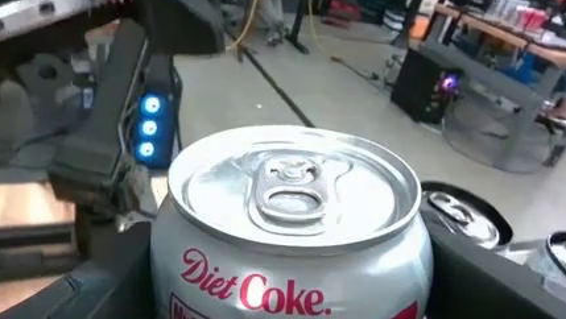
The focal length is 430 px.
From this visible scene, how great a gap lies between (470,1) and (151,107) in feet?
8.861

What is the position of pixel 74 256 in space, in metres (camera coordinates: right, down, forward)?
(-0.247, 0.115, 0.492)

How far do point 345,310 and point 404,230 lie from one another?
20mm

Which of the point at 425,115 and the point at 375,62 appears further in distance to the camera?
the point at 375,62

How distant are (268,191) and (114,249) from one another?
3.4 cm

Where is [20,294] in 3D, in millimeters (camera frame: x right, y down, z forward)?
(-288, 148, 449)

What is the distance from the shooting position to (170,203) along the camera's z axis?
0.088 meters

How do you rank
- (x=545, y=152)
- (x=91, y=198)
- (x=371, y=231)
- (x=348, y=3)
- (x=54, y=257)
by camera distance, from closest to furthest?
(x=371, y=231)
(x=91, y=198)
(x=54, y=257)
(x=545, y=152)
(x=348, y=3)

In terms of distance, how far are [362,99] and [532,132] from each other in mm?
1281

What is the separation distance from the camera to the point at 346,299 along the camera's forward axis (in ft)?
0.247

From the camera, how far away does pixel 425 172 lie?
2.657 m

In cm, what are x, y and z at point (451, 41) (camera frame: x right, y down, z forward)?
(137.6, -96.4, 360.1)

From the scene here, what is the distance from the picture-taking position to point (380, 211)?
86 mm

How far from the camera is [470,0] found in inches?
133.05

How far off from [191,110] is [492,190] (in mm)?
1910

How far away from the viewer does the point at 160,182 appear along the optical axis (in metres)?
0.680

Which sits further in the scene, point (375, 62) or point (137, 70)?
point (375, 62)

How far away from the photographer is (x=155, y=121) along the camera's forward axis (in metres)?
1.903

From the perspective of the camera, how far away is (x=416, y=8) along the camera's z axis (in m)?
4.632

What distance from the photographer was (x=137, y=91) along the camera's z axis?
47.0cm

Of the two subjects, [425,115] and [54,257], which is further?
[425,115]

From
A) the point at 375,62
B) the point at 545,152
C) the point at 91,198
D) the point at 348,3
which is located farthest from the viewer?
the point at 348,3

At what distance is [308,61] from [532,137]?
1.960m
